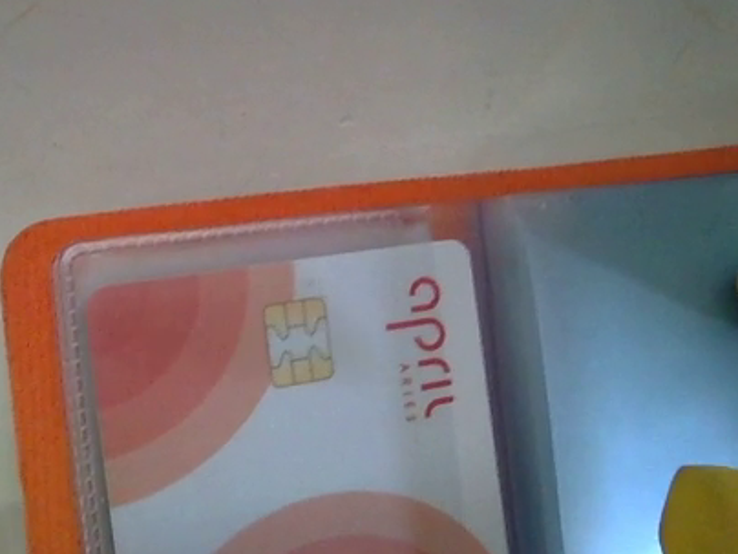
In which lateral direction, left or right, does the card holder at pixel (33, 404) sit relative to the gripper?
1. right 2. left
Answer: 2.
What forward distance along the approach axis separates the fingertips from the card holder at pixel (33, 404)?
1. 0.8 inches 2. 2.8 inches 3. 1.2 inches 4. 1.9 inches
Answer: 1.
